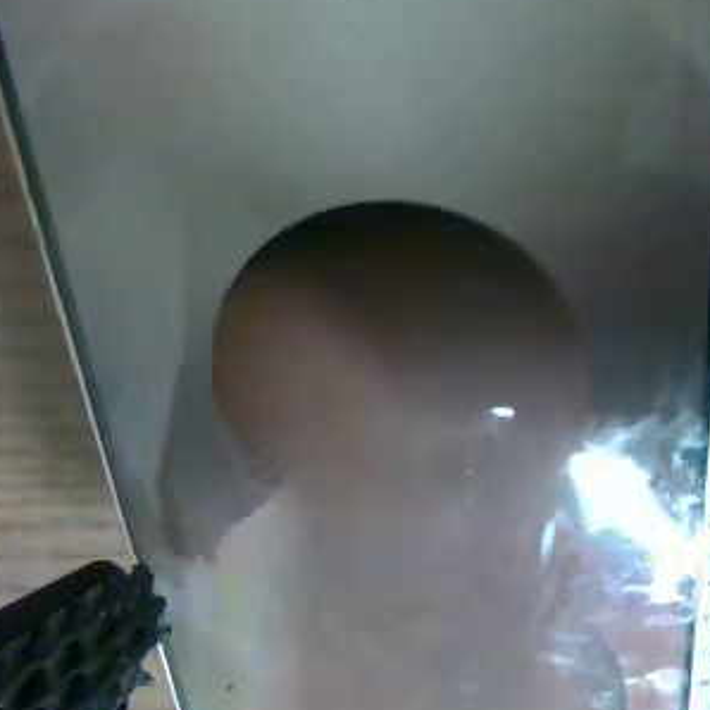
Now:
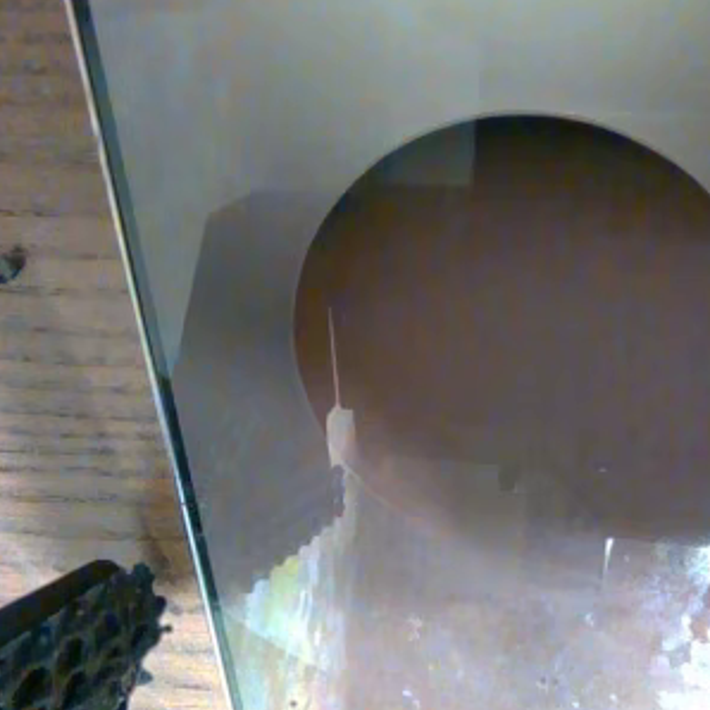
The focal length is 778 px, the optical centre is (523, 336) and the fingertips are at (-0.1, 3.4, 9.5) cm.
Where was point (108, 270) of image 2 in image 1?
[50, 333]
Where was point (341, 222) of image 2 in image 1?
[239, 295]
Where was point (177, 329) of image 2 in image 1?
[111, 377]
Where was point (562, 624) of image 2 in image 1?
[449, 601]
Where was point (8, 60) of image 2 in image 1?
out of view
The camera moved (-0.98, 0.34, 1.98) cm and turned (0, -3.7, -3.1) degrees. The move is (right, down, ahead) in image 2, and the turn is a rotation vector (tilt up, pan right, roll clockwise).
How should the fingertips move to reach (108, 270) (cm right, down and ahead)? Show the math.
Match in image 1: (50, 333)
Lens distortion: small
Corrected for the turn = (50, 333) rotated by (0, 3.7, 3.1) degrees = (117, 310)
Parallax in y = 310 − 270 = 40 px
Pixels from centre = 310 − 336 = -26 px
Depth = (focal length × move down − pixels from centre × move ahead) / parallax = (778 × 0.34 − (-26) × 1.98) / 40 = (264.52 − (-51.48)) / 40 = 316 / 40 = 7.9 cm
Right of the camera = (x − centre x) × depth / focal length = (108 − 523) × 7.9 / 778 = -4.2 cm
Down from the camera = (y − centre y) × depth / focal length = (270 − 336) × 7.9 / 778 = -0.7 cm
Offset = (right, down, depth) − fingertips = (-4.2, -0.7, 7.9) − (-0.1, 3.4, 9.5) = (-4.1, -4.1, -1.6) cm
Between the fingers? no
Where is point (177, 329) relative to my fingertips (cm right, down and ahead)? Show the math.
Match in image 1: (111, 377)
Lens distortion: small
Corrected for the turn = (111, 377) rotated by (0, 3.7, 3.1) degrees = (172, 355)
Parallax in y = 355 − 329 = 26 px
Pixels from centre = 355 − 336 = 19 px
Depth = (focal length × move down − pixels from centre × move ahead) / parallax = (778 × 0.34 − 19 × 1.98) / 26 = (264.52 − 37.62) / 26 = 226.9 / 26 = 8.7 cm
Right of the camera = (x − centre x) × depth / focal length = (177 − 523) × 8.7 / 778 = -3.9 cm
Down from the camera = (y − centre y) × depth / focal length = (329 − 336) × 8.7 / 778 = -0.1 cm
Offset = (right, down, depth) − fingertips = (-3.9, -0.1, 8.7) − (-0.1, 3.4, 9.5) = (-3.8, -3.5, -0.8) cm
Between the fingers? no
